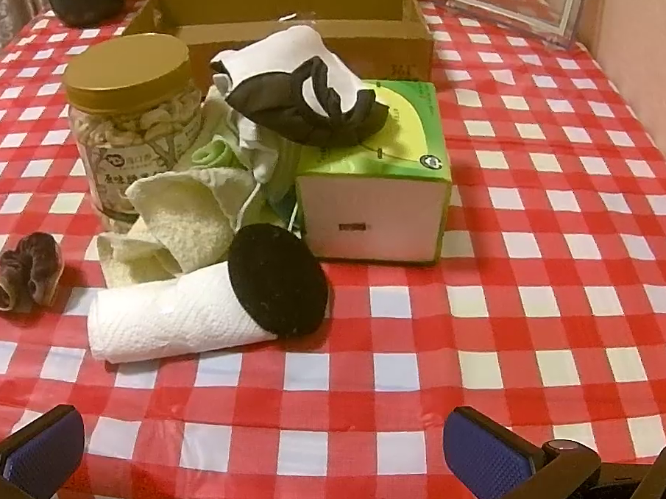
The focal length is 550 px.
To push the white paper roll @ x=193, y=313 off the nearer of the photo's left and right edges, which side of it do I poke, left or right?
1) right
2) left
1) right
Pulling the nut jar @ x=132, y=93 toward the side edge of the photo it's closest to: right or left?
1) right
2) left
2) left
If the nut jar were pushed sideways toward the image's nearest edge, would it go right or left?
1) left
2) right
1) left
